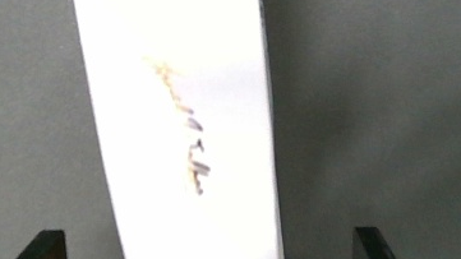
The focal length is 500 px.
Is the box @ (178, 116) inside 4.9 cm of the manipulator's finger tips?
No
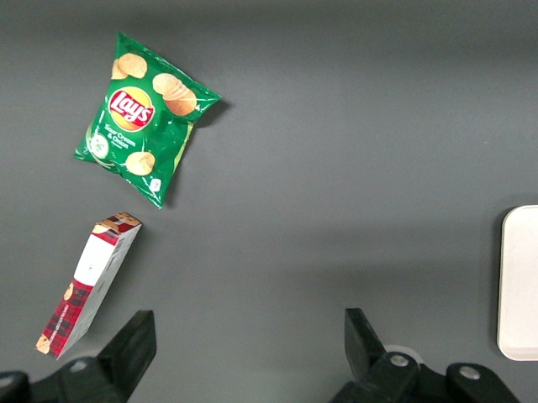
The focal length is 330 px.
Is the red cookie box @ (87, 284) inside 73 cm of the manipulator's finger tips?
Yes
